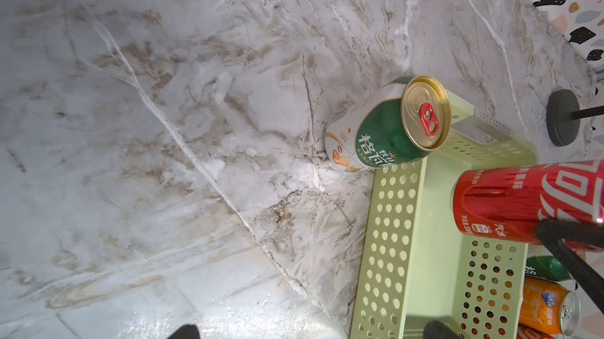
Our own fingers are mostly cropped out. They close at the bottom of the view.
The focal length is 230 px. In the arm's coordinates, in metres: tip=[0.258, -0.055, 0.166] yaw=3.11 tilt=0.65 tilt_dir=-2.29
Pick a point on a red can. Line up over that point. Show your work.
Red can: at (542, 199)
Going straight down, the gripper lands at: (245, 259)
Error right in the picture ≈ 0.182 m
Error up in the picture ≈ 0.055 m
Picture right, in the arm's axes = (cos(yaw), sin(yaw)) = (cos(3.11), sin(3.11)) = (-1.000, 0.032)
Picture up, in the arm's axes = (-sin(yaw), cos(yaw)) = (-0.032, -1.000)
Move = error right · picture right + error up · picture up = 0.182 · (-1.000, 0.032) + 0.055 · (-0.032, -1.000) = (-0.184, -0.049) m
Goal = tip + move = (0.258, -0.055) + (-0.184, -0.049) = (0.074, -0.104) m
Distance to move = √((-0.184)² + (-0.049)²) = 0.190 m
Lined up to begin with (within 0.02 m)? 0.190 ≥ 0.02, so no
